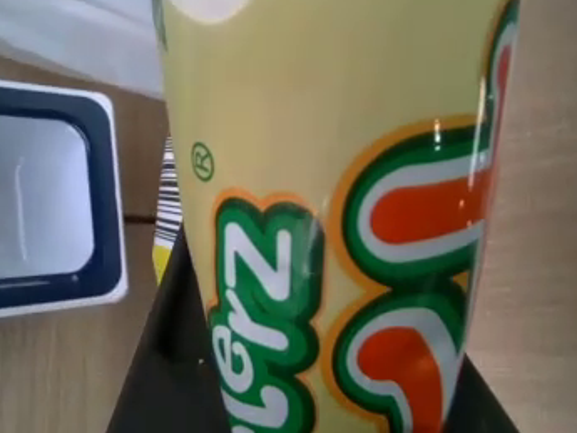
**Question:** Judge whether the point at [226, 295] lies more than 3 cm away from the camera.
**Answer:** Yes.

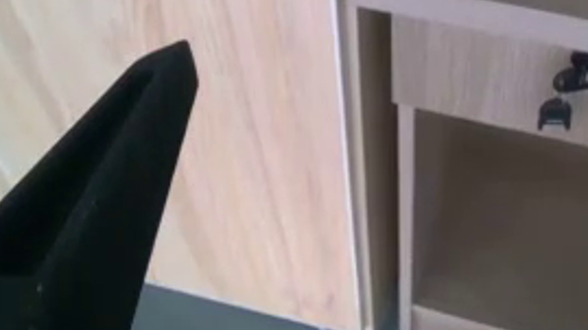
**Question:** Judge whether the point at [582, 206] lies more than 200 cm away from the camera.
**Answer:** No.

